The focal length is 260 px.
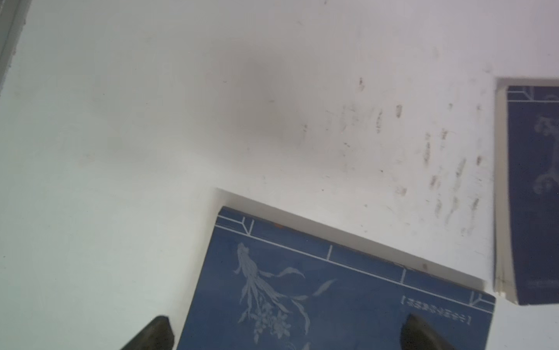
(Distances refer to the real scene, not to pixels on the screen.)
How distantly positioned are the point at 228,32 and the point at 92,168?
11.1cm

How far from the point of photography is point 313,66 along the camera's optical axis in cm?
16.5

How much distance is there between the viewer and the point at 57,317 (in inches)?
6.23

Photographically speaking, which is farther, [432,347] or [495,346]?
[495,346]

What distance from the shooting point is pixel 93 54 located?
0.16m

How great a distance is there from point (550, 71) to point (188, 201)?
0.26 meters

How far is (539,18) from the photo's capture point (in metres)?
0.17

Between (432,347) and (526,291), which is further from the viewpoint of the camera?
(526,291)

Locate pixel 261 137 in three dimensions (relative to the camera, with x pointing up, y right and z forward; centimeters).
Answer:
(2.1, -1.1, 16.3)

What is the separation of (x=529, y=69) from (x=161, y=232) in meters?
0.26

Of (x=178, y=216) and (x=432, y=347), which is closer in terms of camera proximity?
(x=432, y=347)

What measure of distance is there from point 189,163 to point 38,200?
0.290 feet

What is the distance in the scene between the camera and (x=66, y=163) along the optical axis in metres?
0.16

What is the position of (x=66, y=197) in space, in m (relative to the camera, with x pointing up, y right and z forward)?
(-0.012, -0.125, 0.158)

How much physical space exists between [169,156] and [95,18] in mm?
85

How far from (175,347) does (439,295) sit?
0.531 ft

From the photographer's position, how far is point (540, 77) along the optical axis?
172mm

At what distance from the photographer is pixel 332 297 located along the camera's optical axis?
6.04 inches

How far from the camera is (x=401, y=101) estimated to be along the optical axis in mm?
167

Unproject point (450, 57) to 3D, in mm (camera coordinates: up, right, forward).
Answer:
(72, 113, 169)

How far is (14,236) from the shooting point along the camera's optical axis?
15.7 cm
